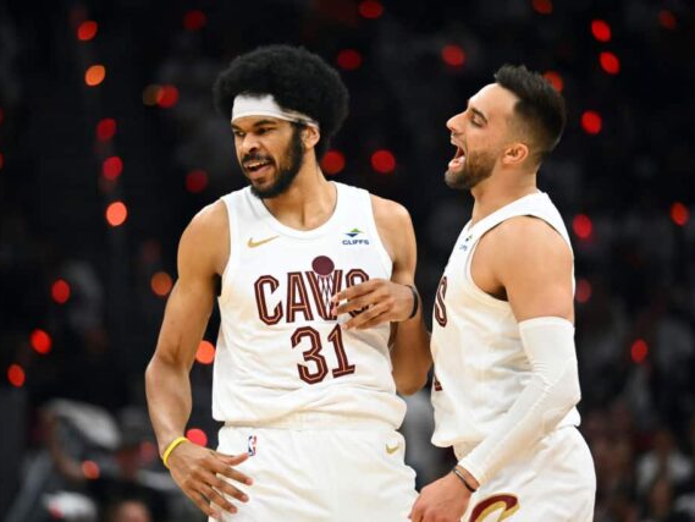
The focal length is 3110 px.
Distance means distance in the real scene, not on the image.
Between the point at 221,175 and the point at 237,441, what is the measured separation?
39.1ft

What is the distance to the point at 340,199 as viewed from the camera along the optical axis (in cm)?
1045

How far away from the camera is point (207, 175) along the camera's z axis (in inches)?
853

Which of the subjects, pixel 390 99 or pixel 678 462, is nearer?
pixel 678 462

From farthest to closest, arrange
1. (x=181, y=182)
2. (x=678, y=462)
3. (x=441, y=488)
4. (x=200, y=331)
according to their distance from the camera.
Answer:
(x=181, y=182), (x=678, y=462), (x=200, y=331), (x=441, y=488)

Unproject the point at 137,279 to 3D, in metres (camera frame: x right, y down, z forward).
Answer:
(-1.46, 0.13, 21.65)

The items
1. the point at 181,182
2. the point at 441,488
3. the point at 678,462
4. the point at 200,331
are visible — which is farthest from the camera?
the point at 181,182

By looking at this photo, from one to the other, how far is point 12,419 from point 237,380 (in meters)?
9.28

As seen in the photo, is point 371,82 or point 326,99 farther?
point 371,82

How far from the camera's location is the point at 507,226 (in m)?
9.05

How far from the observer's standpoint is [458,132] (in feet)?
31.3

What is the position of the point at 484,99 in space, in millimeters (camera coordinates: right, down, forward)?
(416, -490, 9444)

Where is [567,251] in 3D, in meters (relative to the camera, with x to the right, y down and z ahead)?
(0.63, -0.03, 8.94)

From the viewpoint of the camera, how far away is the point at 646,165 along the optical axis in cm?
2218

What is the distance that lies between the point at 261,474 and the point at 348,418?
1.18 ft

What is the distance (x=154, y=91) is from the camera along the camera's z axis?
22.4m

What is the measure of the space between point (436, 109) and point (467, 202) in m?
1.50

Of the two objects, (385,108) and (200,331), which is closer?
(200,331)

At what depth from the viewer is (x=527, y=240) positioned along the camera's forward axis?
890 cm

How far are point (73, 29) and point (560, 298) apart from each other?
1472 centimetres

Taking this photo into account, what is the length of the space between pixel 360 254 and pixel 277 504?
0.98 meters

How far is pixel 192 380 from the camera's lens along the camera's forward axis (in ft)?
64.8

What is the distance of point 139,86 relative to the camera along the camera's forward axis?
75.7ft
